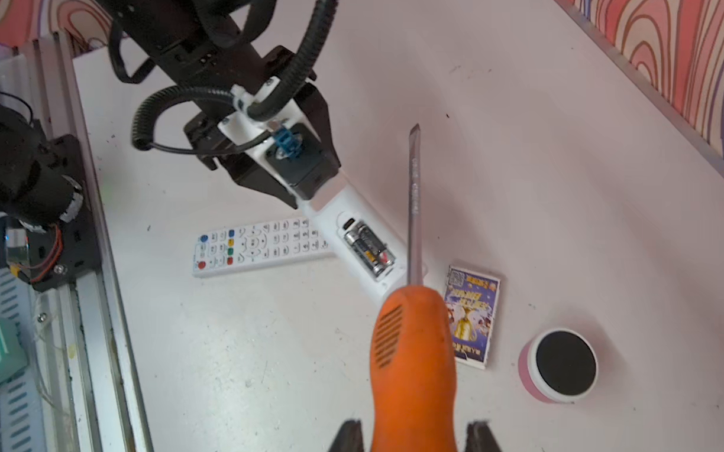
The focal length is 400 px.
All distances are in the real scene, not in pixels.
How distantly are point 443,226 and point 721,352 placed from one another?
31.7cm

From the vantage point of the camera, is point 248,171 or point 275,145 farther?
point 248,171

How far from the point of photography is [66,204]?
0.52 meters

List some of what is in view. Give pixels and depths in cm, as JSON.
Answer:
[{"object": "screwdriver", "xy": [415, 353], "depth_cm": 8.9}]

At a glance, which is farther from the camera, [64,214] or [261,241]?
[64,214]

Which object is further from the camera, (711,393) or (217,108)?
(711,393)

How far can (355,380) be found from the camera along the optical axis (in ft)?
1.37

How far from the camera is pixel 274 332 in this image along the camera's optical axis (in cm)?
45.2

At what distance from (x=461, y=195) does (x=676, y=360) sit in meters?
0.28

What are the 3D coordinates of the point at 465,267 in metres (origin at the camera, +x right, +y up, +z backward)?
(0.120, -0.045, -0.445)

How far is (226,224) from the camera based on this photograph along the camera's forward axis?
1.678 ft

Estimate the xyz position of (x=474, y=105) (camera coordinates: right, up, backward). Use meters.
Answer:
(0.157, 0.157, -0.530)

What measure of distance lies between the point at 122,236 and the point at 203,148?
0.959 ft

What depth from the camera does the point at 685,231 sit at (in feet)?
1.39

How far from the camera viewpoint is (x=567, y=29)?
0.56m

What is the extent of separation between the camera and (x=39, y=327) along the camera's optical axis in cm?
49.0

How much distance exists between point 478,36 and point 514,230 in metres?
0.30

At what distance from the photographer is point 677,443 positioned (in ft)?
1.15
